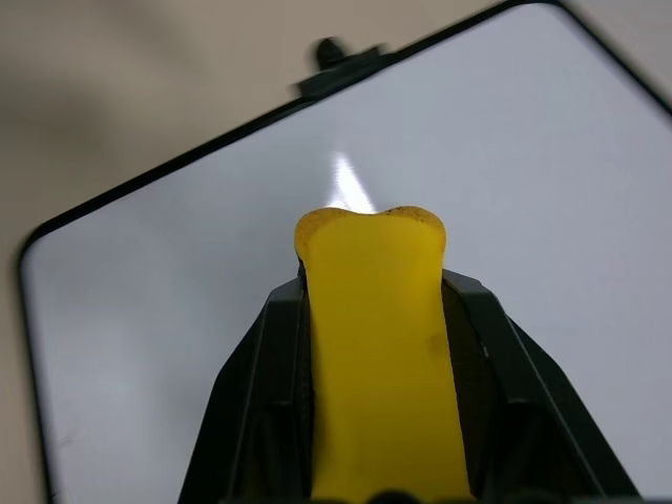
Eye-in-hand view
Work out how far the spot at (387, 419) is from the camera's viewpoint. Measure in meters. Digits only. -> 0.076
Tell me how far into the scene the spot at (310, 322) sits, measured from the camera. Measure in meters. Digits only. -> 0.085
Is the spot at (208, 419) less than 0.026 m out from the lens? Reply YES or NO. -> NO.
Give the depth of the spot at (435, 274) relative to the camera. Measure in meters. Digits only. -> 0.091
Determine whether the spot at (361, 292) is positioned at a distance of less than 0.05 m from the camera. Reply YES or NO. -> NO.
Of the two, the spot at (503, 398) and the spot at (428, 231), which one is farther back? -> spot at (428, 231)
